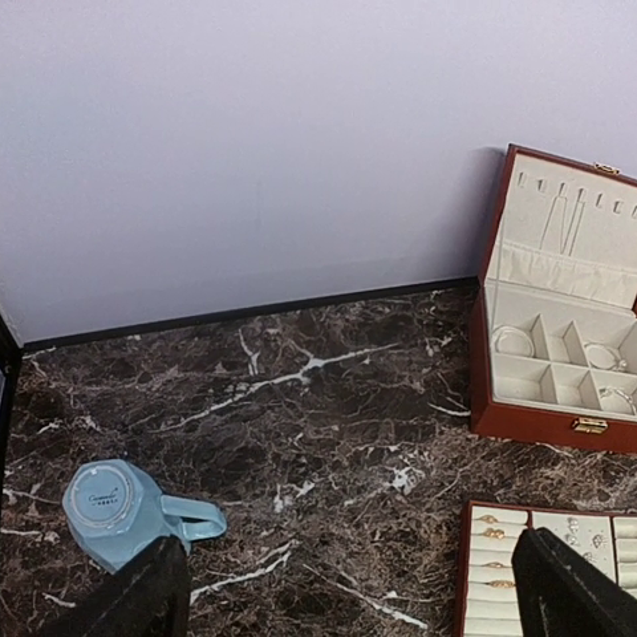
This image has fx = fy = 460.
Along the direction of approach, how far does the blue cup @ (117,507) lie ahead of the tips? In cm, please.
~12.2 cm

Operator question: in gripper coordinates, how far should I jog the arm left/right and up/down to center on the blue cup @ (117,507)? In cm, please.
left by 15.2 cm, down by 13.1 cm

